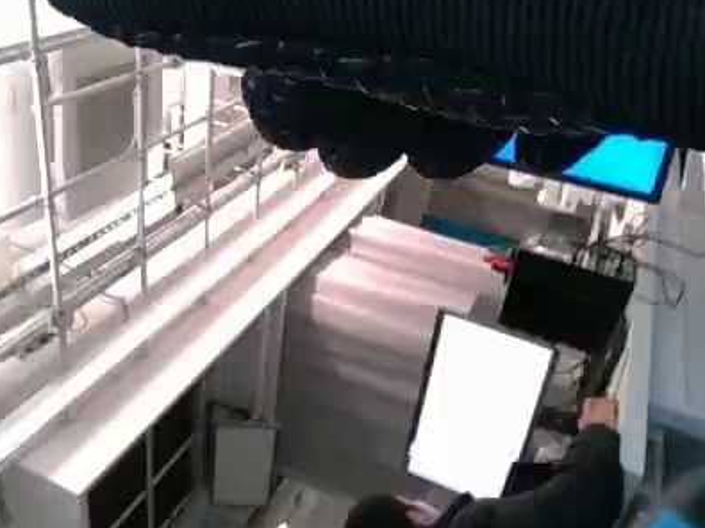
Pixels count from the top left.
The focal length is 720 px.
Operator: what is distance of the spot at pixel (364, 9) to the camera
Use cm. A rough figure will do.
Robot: Approximately 7 cm.
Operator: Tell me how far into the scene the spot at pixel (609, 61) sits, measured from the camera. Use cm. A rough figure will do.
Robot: Approximately 6 cm.
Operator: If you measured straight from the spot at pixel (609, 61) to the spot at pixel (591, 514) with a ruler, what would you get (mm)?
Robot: Approximately 1303 mm.
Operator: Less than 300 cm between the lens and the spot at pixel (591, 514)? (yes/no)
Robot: Yes.
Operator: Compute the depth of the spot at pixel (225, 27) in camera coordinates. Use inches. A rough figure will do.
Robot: Approximately 3 in.
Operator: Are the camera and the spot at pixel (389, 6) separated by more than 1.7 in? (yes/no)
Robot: Yes.
